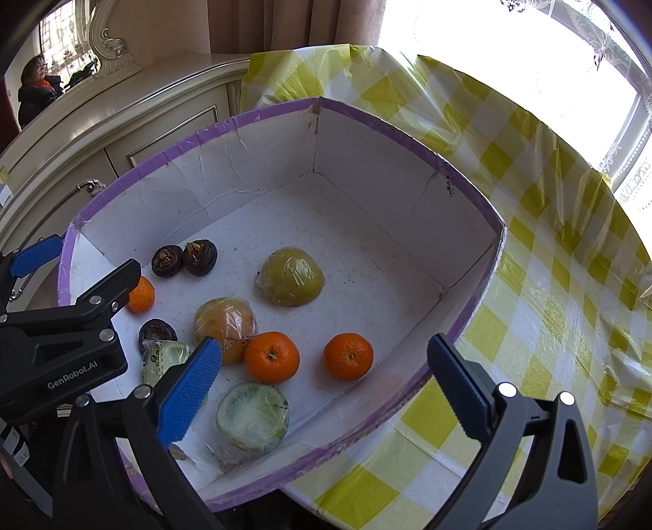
**How far from the camera would you say the point at [214, 185] is? Answer in a sentence.**
The z-distance from the camera to the point at [214, 185] is 25.1 centimetres.

**Tell me how far into the scene the point at [459, 348] sits, measured from the camera. Answer in a sentence.**
The distance between the lens and the point at [459, 348] is 23.0 centimetres.

**The point at [327, 344] vs the point at [359, 227], which is nearer the lens? Answer in a sentence.**
When the point at [327, 344] and the point at [359, 227] are compared by distance to the camera, the closer is the point at [327, 344].

**At what distance from the camera does the point at [369, 359] appear? Answer in a sentence.**
The range from the camera to the point at [369, 359] is 19.5 centimetres.

**Give me the direct distance from the point at [459, 348] to the point at [359, 227]. Answer in a sentence.**
The vector from the point at [459, 348] to the point at [359, 227] has a length of 18.0 centimetres.

**Q: distance between the point at [214, 185] and the point at [327, 344]? Answer in a sentence.**
The distance from the point at [214, 185] to the point at [327, 344] is 20.5 centimetres.

